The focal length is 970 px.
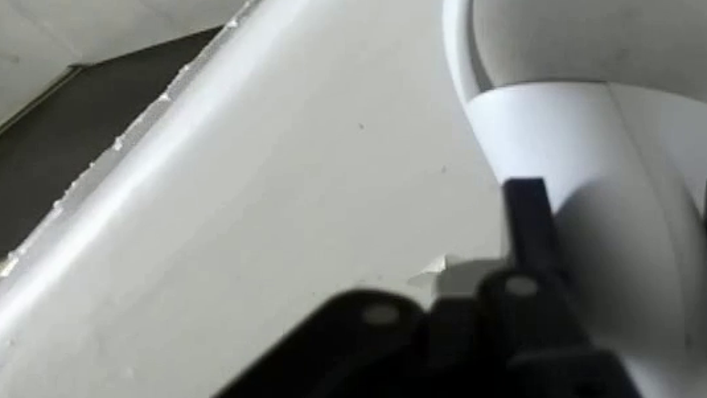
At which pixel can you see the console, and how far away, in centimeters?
(624, 131), 18.2 centimeters

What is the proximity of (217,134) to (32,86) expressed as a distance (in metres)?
1.587

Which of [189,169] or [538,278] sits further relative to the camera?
[189,169]

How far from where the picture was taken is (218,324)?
31.9cm

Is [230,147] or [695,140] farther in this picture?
[230,147]

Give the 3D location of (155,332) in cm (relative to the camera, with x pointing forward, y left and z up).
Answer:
(32.5, 6.3, -4.2)

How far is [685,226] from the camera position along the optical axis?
161 mm

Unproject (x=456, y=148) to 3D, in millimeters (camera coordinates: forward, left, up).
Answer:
(275, -30, 14)

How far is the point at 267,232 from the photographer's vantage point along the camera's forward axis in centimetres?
30.0

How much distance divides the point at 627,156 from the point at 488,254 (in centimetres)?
11.9

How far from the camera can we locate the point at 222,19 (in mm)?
1651

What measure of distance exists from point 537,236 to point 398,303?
0.031 metres

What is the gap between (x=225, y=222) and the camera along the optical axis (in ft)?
0.987

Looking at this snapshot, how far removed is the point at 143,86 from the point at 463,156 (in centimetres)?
131.3

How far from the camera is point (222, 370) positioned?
1.075ft

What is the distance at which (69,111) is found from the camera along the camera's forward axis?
5.112ft

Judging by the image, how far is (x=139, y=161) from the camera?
30.1cm

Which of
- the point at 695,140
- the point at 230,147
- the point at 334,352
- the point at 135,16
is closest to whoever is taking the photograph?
the point at 334,352
